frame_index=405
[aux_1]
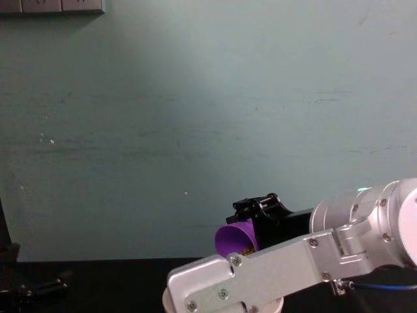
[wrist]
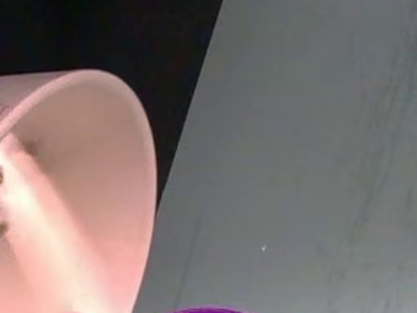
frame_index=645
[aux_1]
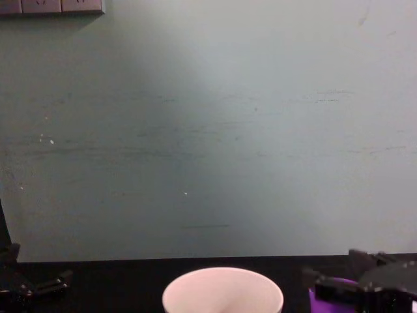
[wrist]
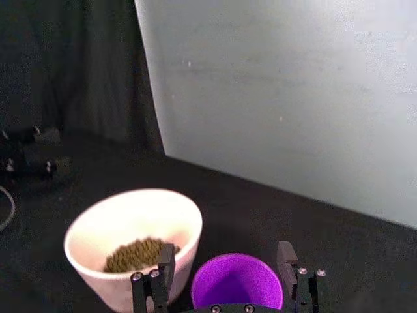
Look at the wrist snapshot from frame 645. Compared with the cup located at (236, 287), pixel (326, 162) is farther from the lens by 18.8 in.
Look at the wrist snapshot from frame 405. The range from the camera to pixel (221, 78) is 31.7 in.
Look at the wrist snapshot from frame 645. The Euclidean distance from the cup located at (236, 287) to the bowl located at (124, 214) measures 6.4 in.
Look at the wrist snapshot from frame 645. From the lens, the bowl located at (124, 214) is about 12.3 in away.
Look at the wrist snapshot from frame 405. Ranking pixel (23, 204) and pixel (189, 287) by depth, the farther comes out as pixel (189, 287).
